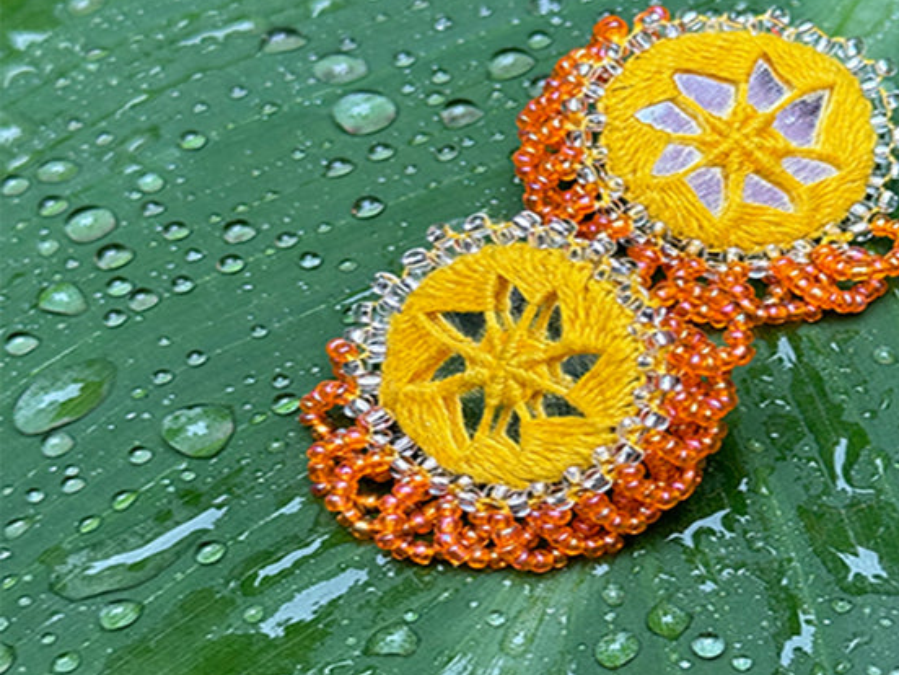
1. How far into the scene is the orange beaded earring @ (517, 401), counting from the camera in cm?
19.5cm
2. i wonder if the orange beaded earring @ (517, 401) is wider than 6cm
No
